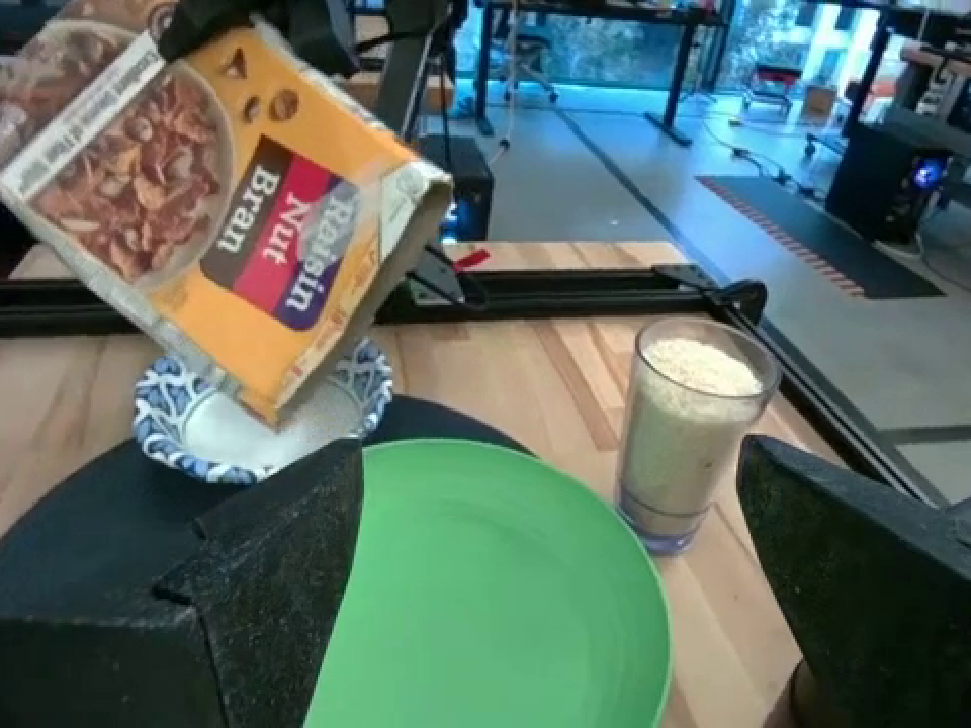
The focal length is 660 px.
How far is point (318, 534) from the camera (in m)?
0.086
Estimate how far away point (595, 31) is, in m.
4.500
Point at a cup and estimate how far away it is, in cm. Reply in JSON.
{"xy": [702, 373], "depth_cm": 38.5}
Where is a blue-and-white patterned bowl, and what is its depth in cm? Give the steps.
Pixel: (199, 433)
Opposite edges: (133, 426), (385, 406)
Size in pixels = √((385 − 133)² + (426 − 406)²) = 253 px
True size ≈ 16.6 cm
Distance = focal length × true size ÷ size in pixels = 660 × 16.6 ÷ 253 = 43.3 cm
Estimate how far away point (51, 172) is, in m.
0.432
